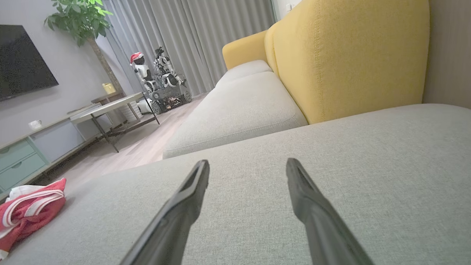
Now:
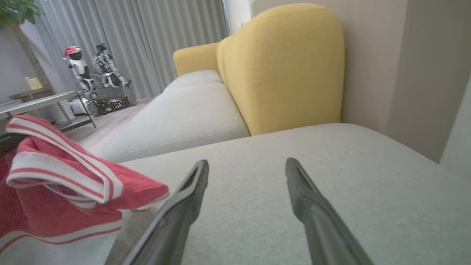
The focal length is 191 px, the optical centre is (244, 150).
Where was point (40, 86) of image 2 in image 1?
[114, 90]
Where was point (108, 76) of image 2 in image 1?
[166, 77]
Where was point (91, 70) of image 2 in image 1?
[153, 73]
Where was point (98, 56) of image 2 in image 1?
[157, 59]
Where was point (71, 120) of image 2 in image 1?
[139, 118]
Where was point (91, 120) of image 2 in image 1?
[155, 118]
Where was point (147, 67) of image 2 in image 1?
[199, 65]
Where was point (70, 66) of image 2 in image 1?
[136, 70]
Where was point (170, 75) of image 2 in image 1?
[220, 70]
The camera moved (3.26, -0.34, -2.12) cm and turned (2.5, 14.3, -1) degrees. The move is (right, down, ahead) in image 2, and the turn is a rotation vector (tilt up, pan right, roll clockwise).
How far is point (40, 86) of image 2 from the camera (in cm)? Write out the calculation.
Same point in image 1: (114, 90)
Lens distortion: too large to triangulate
Estimated depth ≈ 235.4 cm
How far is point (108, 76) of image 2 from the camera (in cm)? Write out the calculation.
Same point in image 1: (166, 77)
Lens distortion: small
With the camera's turn undone = (166, 77) rotated by (-2.5, -14.3, 1) degrees = (106, 74)
Shift in x = 106 - 108 = -2 px, too small to triangulate
Estimated depth ≈ 294.9 cm
